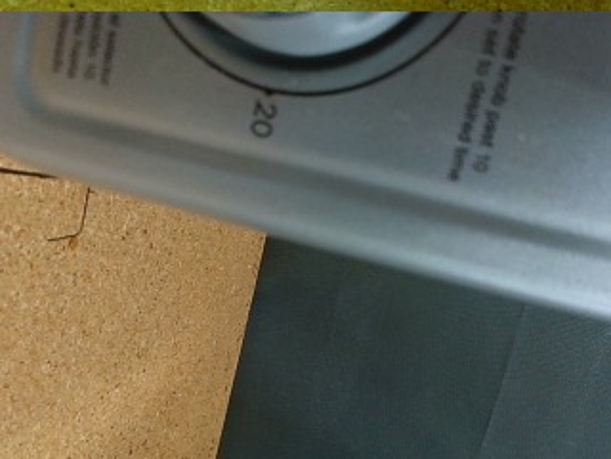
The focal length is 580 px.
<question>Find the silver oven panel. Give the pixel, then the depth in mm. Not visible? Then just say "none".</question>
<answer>column 382, row 163, 68 mm</answer>
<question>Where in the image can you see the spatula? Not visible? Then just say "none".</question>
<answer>none</answer>
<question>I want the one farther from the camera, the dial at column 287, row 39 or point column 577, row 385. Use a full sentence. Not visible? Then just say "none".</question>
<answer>Out of the dial at column 287, row 39 and point column 577, row 385, the one further from the camera is point column 577, row 385.</answer>
